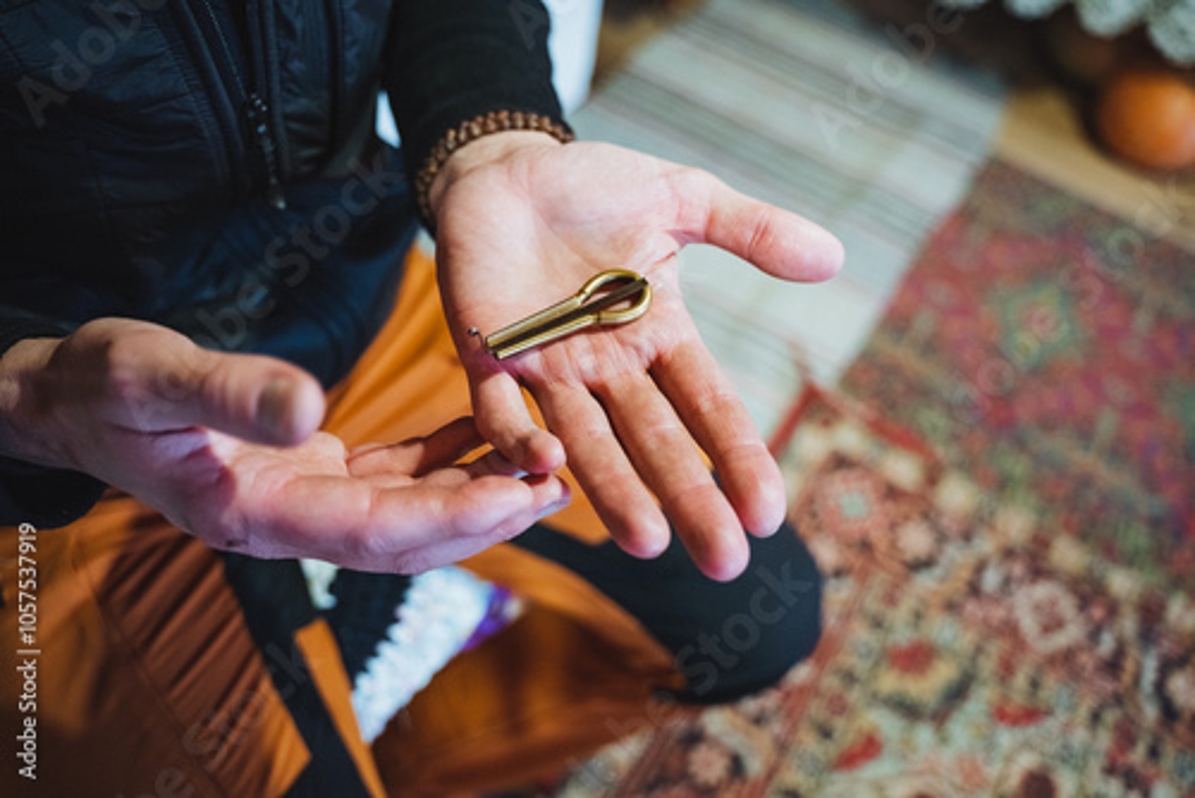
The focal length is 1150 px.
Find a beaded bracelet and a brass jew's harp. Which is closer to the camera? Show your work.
Beaded bracelet: pixel (474, 134), depth ≈ 47.0 cm
Brass jew's harp: pixel (577, 314), depth ≈ 42.0 cm
Depths: 42.0 < 47.0
Closer to the camera: brass jew's harp
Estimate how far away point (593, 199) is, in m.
0.444
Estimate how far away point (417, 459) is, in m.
0.383
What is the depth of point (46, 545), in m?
0.405
